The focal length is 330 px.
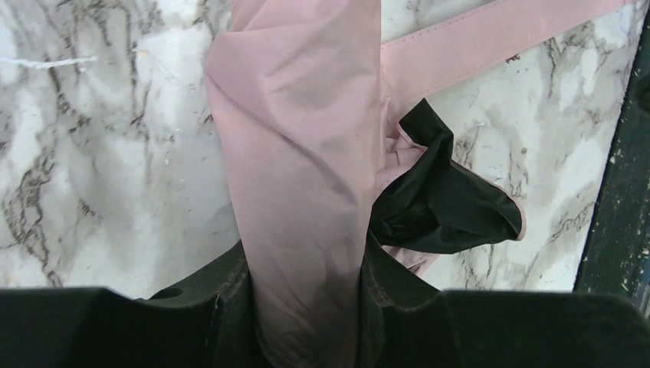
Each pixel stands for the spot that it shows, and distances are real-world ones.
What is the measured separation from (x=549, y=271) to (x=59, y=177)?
273mm

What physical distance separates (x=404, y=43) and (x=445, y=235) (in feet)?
0.307

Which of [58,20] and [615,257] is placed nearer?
[58,20]

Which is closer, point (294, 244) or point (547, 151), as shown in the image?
point (294, 244)

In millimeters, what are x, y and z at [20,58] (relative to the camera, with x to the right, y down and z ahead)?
(-113, -47, 121)

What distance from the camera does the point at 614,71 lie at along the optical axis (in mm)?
205

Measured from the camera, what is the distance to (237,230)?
0.154m

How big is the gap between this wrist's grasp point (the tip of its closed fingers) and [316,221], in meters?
0.053

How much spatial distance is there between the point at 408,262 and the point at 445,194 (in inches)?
1.88

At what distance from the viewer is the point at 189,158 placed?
143 millimetres

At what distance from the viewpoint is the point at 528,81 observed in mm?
188

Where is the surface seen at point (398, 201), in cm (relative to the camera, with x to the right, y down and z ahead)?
(2.6, 0.5, 12.5)

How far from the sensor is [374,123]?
0.341 ft

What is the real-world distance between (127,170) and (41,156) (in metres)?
0.030

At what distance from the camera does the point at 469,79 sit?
176 mm

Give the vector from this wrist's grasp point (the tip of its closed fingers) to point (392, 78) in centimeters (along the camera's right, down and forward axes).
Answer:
(3.8, -7.2, 1.1)

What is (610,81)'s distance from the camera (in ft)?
0.674

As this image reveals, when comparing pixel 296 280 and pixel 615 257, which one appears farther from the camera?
pixel 615 257

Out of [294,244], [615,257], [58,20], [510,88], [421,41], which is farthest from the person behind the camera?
[615,257]

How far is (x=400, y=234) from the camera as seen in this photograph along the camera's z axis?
139 millimetres

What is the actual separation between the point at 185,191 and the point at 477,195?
0.120 m

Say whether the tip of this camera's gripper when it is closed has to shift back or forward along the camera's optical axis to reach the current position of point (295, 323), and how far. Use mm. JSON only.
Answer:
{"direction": "back", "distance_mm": 46}

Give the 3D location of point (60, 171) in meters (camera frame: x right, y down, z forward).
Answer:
(-0.106, -0.006, 0.130)

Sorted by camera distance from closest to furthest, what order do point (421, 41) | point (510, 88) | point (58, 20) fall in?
point (58, 20) → point (421, 41) → point (510, 88)

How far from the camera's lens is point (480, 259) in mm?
197

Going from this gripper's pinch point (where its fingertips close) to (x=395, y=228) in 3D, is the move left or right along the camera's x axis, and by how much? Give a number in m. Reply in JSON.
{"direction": "right", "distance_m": 0.035}

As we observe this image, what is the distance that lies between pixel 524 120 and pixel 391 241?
119 mm
